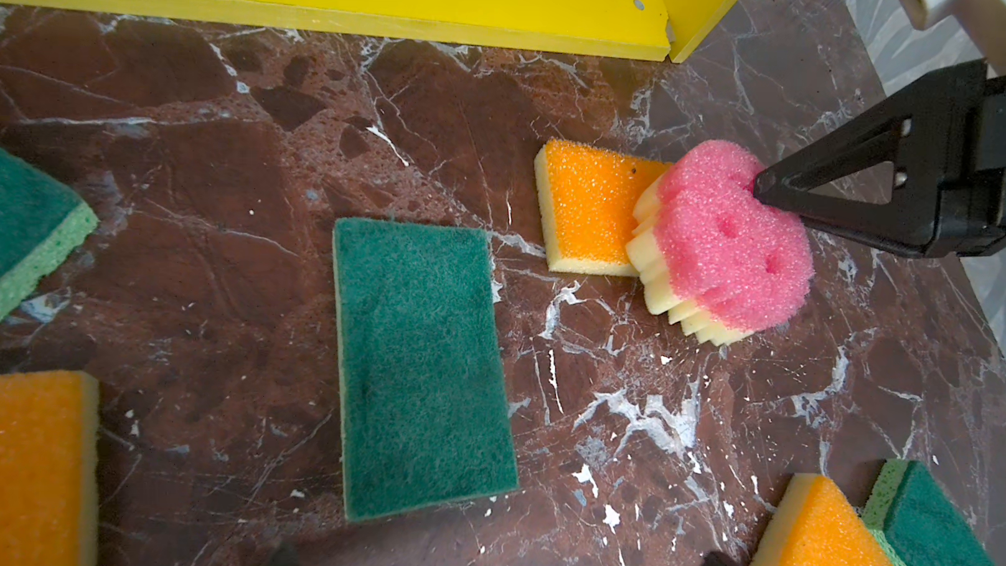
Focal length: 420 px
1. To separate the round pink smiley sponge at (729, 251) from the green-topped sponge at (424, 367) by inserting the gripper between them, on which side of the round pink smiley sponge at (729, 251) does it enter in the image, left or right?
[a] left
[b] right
[a] left
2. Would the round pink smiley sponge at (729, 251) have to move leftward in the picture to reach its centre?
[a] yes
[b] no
[a] yes
